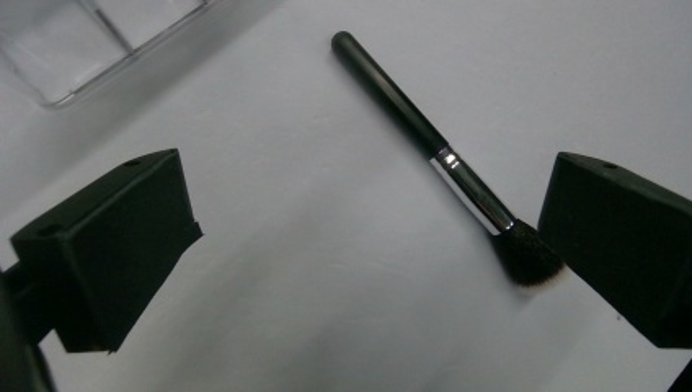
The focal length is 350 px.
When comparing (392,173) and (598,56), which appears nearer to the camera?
(392,173)

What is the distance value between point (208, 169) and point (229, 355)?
80mm

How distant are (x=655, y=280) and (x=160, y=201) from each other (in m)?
0.098

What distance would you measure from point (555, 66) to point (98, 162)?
23.1 cm

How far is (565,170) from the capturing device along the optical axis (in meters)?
0.081

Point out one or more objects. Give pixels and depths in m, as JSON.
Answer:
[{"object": "organizer", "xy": [90, 41], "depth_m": 0.159}, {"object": "brush", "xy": [441, 154], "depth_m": 0.165}]

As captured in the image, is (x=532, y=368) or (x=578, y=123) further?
(x=578, y=123)

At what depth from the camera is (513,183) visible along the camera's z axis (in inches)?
6.88

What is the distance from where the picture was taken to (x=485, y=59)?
18.5 cm

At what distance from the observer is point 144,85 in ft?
0.529

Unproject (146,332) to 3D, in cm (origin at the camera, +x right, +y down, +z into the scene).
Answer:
(-8.1, 5.6, 14.4)

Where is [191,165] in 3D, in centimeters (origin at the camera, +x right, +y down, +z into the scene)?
(-6.8, -1.3, 15.8)

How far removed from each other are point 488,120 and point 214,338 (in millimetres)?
164

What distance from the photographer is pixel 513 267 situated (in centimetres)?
16.3

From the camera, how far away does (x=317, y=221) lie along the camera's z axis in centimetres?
16.0

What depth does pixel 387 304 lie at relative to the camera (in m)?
0.158

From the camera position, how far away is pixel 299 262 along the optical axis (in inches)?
6.15

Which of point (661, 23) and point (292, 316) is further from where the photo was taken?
point (661, 23)
